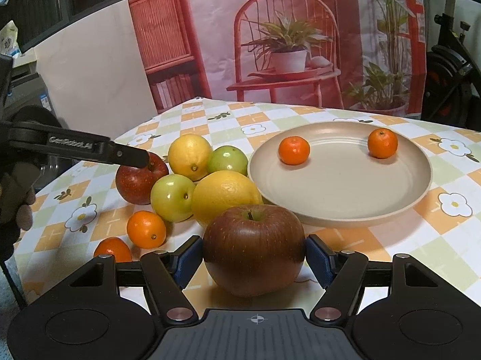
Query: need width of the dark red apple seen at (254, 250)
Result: 5.4 cm
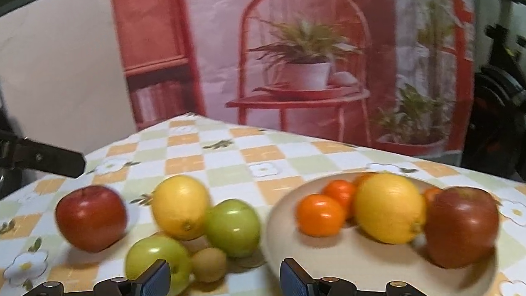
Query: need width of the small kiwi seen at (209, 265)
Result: 2.6 cm
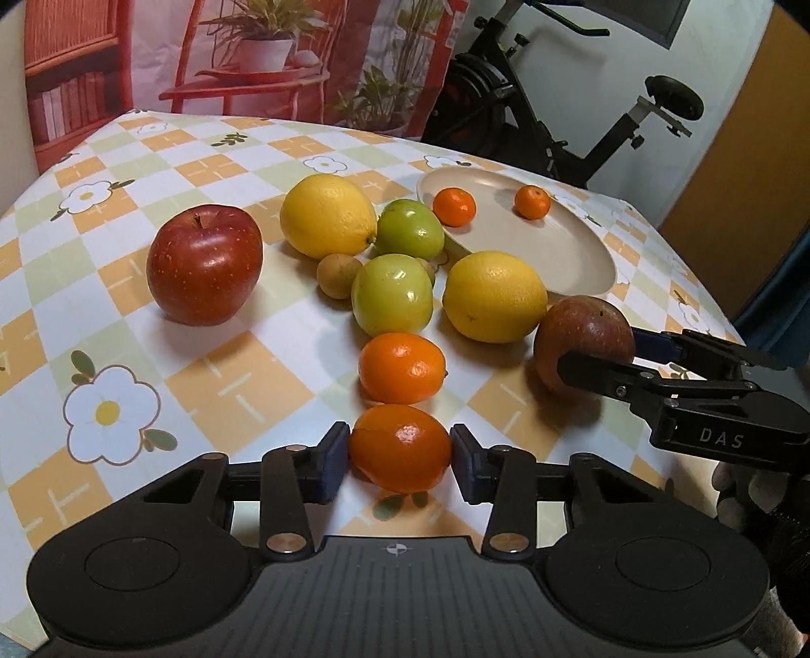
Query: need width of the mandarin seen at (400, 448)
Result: 4.0 cm
